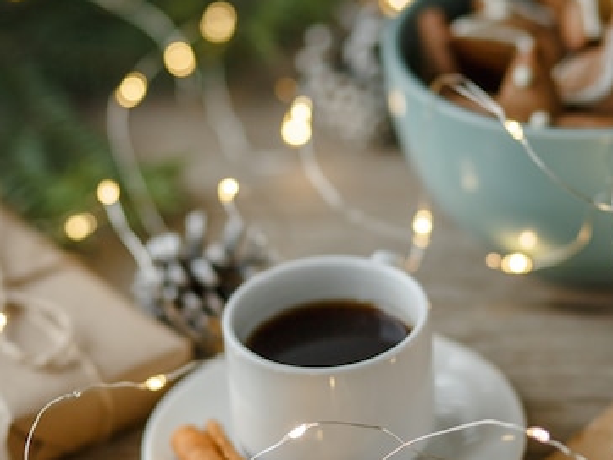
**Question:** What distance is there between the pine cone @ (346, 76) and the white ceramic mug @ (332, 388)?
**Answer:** About 26.1 cm.

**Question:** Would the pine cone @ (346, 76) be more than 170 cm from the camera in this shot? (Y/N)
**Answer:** N.

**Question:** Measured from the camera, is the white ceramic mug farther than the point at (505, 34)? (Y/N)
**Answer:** N.

